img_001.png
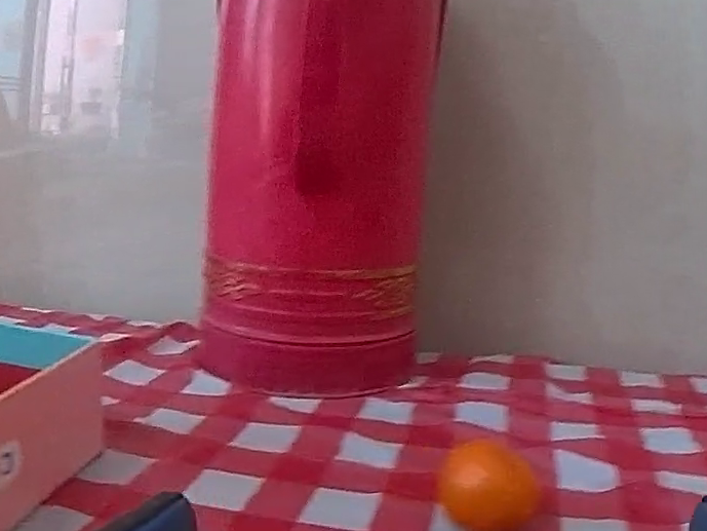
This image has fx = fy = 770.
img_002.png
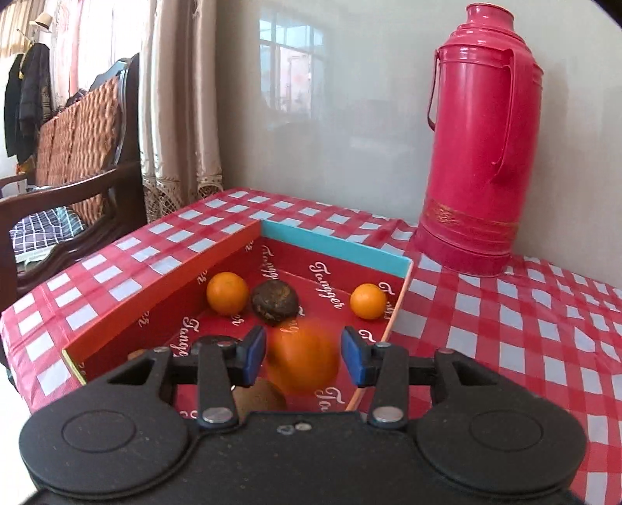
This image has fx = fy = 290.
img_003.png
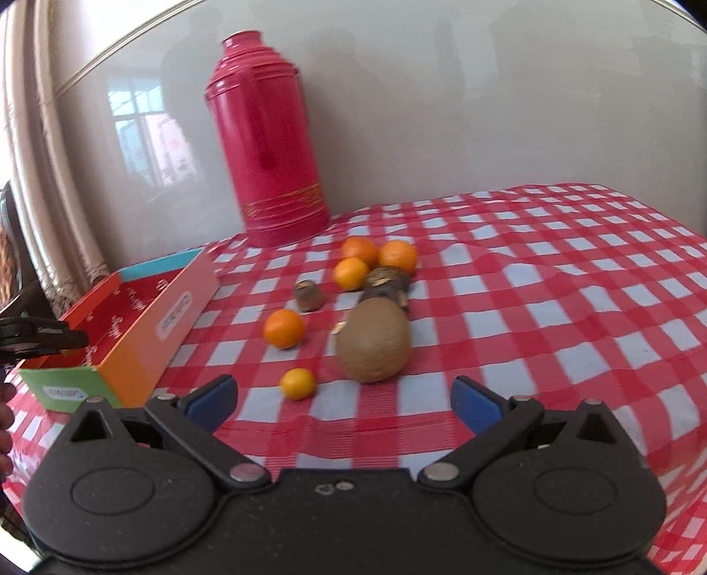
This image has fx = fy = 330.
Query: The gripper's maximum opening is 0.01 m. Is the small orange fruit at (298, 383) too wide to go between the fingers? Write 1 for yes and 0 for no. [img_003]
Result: 1
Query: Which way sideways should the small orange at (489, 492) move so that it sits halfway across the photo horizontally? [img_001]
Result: left
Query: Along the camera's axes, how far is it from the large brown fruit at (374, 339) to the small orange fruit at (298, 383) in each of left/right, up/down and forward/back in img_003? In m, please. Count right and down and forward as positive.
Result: (-0.047, 0.029, 0.008)
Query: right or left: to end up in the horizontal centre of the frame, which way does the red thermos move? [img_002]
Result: left
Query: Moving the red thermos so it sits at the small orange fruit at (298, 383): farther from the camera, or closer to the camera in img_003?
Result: closer
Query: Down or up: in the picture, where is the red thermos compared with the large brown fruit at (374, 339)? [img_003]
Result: up
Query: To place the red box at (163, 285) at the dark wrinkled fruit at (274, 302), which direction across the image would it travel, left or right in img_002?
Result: right
